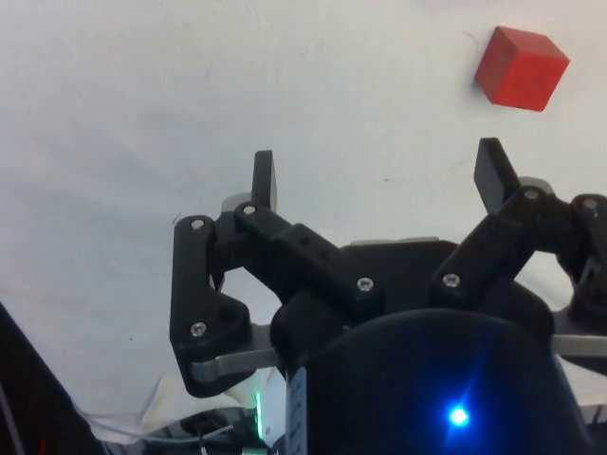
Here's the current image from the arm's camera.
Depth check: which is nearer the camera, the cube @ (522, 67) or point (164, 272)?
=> cube @ (522, 67)
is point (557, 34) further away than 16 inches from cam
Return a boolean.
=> True
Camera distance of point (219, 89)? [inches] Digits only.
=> 20.4
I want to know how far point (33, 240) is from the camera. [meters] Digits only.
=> 0.619
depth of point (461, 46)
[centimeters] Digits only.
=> 50.8
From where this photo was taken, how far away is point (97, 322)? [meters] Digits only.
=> 0.715
